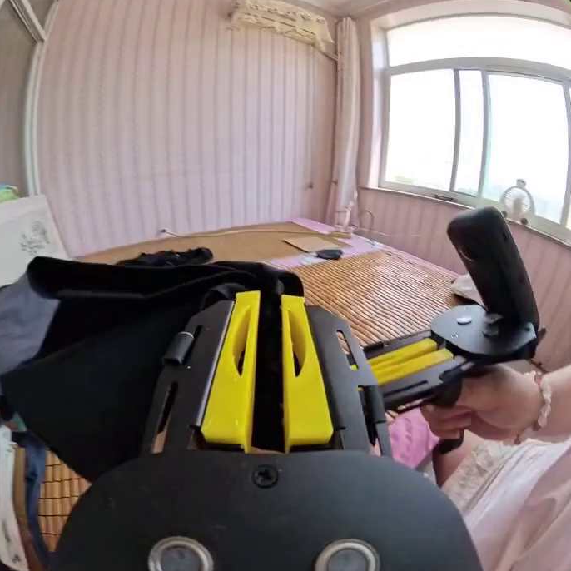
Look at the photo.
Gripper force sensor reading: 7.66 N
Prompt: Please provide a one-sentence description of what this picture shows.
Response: The picture shows a black and yellow gripper beside a piece of black fabric in a bedroom with pink striped walls, while a person's hand holds a second, similar gripper on the right.

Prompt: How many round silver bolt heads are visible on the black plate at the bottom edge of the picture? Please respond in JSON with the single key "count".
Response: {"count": 2}

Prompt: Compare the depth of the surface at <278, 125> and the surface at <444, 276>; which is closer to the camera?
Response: surface at <444, 276>

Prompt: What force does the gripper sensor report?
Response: The gripper sensor reports a force of 7.66 N.

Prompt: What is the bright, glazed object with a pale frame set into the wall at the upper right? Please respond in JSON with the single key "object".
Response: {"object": "window"}

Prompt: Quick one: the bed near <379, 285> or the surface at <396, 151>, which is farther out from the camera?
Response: surface at <396, 151>

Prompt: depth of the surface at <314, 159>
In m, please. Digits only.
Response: 2.41

